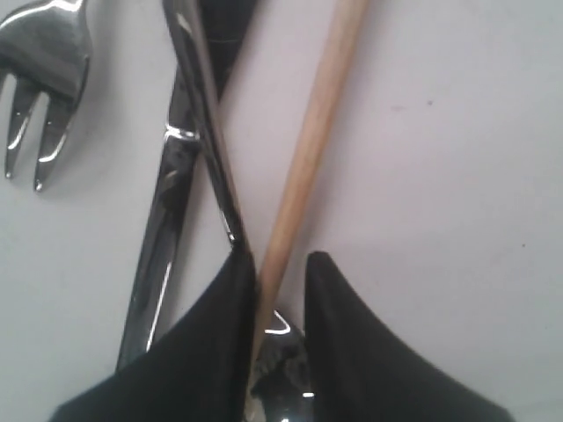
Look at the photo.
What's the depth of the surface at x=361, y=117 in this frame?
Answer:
That's 125 mm.
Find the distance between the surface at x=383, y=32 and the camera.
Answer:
Roughly 118 mm from the viewpoint.
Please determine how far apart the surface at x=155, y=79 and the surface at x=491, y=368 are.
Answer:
It comes to 151 mm.
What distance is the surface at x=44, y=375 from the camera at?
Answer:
Roughly 147 mm from the viewpoint.
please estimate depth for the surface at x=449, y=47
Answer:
Roughly 120 mm from the viewpoint.
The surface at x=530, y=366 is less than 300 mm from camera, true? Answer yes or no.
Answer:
Yes
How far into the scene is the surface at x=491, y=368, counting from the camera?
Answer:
Looks like 159 mm.
